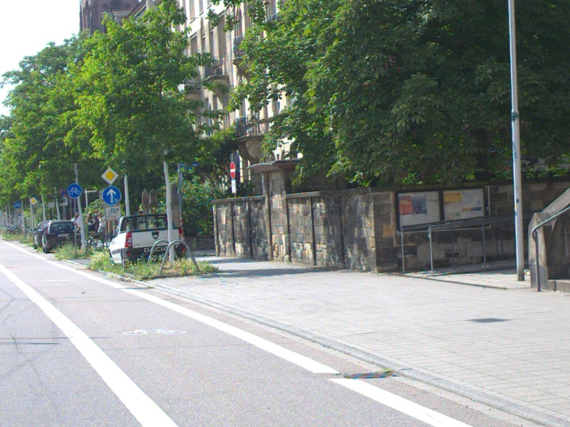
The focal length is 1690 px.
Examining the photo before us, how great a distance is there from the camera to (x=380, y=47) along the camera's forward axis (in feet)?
108

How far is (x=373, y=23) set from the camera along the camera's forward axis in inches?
1288

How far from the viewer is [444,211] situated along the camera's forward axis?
112ft

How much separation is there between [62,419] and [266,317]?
11190 millimetres

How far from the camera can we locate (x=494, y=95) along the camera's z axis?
108 feet

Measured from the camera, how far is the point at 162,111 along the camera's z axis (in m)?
40.6

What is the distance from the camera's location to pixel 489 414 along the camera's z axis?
12.9 meters

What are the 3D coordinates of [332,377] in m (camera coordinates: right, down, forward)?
(0.44, 1.53, 15.73)

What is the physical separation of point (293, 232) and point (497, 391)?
101 feet

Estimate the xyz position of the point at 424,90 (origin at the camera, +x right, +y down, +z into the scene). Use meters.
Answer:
(2.65, -2.32, 32.26)

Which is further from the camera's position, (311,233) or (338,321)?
(311,233)

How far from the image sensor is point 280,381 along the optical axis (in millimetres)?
15421

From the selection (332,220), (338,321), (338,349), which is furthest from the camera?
(332,220)

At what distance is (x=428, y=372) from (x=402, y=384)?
668mm

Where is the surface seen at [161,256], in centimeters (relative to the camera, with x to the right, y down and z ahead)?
(-319, 112, 4358)

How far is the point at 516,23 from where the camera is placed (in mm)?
33827

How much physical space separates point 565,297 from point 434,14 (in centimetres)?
1101

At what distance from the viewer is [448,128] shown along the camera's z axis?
32.8 meters

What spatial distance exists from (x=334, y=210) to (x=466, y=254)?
5891 millimetres

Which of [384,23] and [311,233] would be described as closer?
[384,23]

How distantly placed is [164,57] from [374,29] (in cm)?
867

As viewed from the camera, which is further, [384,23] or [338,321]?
[384,23]

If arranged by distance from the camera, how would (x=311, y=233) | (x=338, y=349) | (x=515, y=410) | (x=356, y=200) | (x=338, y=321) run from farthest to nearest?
1. (x=311, y=233)
2. (x=356, y=200)
3. (x=338, y=321)
4. (x=338, y=349)
5. (x=515, y=410)
